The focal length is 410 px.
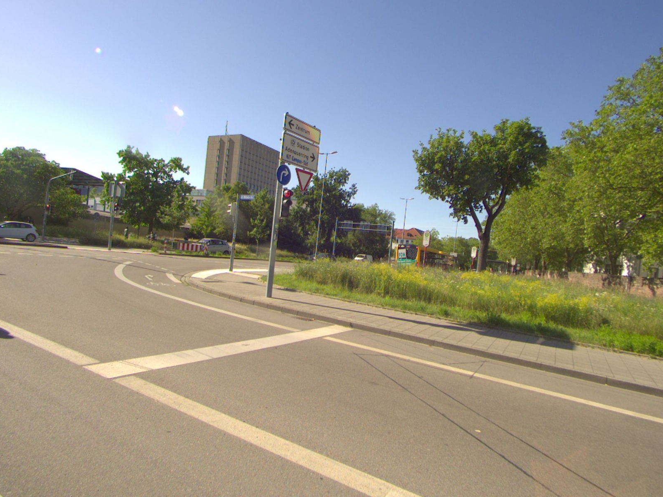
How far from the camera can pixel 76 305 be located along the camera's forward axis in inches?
306

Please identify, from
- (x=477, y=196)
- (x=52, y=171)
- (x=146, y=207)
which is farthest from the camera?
(x=146, y=207)

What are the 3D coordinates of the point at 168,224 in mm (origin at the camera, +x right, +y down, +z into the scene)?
(-20560, -2874, 50658)

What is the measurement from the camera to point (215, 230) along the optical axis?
78048 mm

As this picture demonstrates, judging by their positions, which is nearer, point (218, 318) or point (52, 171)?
point (218, 318)

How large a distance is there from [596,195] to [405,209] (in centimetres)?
4070

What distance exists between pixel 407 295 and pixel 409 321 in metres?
3.23

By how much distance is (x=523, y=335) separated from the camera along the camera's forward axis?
10.5m

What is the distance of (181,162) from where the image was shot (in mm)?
56455

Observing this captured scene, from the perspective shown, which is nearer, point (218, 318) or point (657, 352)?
point (218, 318)

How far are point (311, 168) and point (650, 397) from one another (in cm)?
961

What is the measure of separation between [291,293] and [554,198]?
34.2 metres

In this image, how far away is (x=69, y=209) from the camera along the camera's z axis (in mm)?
42922

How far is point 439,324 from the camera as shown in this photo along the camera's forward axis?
35.4 feet

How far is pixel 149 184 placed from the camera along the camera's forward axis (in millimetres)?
50334

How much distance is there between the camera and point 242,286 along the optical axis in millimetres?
14161

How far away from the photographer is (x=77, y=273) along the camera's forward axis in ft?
41.7

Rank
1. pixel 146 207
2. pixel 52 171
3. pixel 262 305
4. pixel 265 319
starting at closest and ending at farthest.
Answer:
pixel 265 319 → pixel 262 305 → pixel 52 171 → pixel 146 207

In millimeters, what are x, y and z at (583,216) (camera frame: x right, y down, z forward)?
(21674, -2645, 36266)

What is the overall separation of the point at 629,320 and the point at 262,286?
36.0ft

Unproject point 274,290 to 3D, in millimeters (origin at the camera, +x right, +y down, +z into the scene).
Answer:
(-1963, 1391, 13943)

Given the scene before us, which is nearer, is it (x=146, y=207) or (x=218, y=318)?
(x=218, y=318)

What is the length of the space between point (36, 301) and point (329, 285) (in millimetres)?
9306
